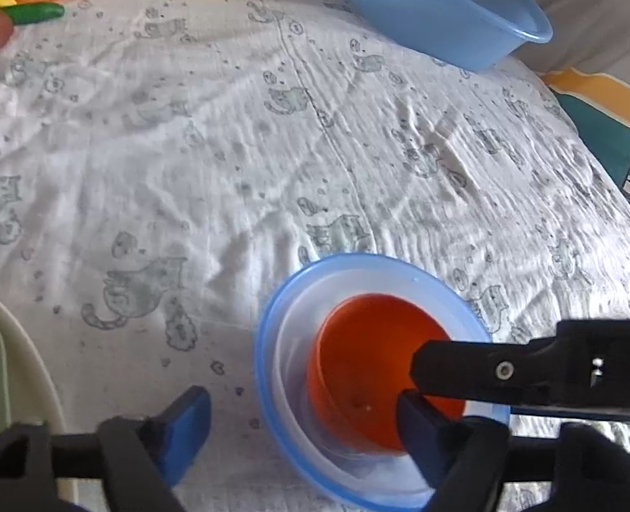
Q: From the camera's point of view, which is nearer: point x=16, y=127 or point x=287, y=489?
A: point x=287, y=489
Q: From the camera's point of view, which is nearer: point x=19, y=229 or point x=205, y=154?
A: point x=19, y=229
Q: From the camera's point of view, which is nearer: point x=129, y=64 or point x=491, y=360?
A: point x=491, y=360
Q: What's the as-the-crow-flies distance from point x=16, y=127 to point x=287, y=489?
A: approx. 9.4 in
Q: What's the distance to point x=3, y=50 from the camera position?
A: approx. 10.3 in
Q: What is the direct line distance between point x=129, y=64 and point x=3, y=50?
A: approx. 4.1 in
